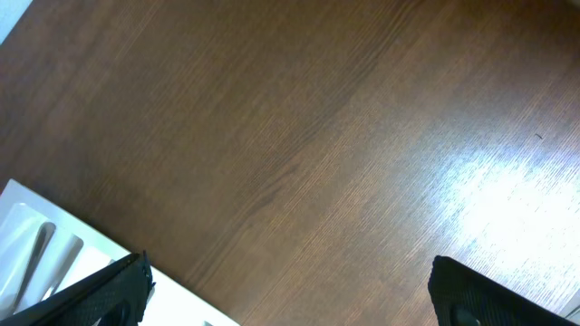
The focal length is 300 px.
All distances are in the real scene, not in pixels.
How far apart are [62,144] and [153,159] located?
128 millimetres

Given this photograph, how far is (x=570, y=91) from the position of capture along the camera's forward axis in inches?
14.39

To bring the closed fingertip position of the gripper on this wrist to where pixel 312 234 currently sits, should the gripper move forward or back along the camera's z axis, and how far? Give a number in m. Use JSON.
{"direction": "forward", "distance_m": 0.286}

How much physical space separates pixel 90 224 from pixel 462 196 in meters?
0.491

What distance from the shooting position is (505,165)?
370mm

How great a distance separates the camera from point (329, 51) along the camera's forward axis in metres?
0.377

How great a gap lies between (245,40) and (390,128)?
219 millimetres

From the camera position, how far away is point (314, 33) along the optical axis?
1.239 feet

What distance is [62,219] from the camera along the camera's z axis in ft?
1.155

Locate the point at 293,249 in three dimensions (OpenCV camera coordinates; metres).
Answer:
(0.008, 0.114, 0.382)

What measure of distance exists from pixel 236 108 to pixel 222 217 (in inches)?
5.68

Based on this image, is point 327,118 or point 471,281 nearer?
point 471,281

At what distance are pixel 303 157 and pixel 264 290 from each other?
182 millimetres

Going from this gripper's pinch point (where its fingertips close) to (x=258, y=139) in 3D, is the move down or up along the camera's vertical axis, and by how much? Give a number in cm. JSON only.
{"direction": "up", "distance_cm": 6.5}

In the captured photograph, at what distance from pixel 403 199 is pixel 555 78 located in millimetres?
242

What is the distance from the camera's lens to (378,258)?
1.242 ft

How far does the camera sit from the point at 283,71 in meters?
0.380

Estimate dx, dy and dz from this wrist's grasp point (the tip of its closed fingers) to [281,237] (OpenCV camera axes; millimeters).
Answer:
(-8, 64, 288)

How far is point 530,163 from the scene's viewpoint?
0.369 meters

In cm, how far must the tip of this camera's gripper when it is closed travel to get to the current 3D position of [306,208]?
28.8

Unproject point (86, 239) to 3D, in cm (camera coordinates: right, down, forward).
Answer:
(-24.2, 9.4, 35.1)

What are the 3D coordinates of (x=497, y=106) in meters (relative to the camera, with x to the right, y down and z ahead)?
(0.267, -0.070, 0.369)

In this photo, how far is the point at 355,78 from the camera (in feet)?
1.234

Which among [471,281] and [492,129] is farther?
[492,129]

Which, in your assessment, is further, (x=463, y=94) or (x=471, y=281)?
(x=463, y=94)
